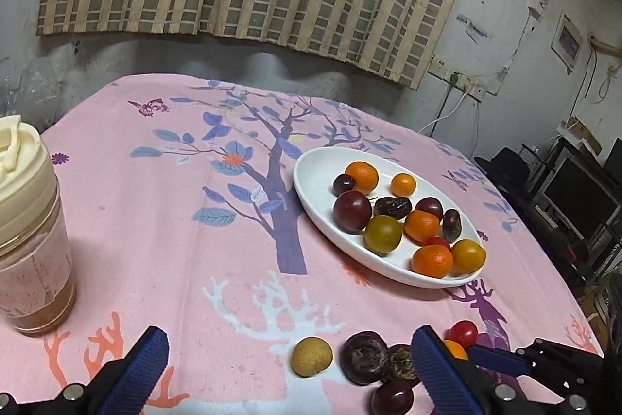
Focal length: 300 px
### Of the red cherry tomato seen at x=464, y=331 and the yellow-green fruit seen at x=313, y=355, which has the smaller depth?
the yellow-green fruit

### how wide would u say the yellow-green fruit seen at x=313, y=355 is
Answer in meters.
roughly 0.028m

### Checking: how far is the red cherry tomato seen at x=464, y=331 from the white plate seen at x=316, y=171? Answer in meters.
roughly 0.252m

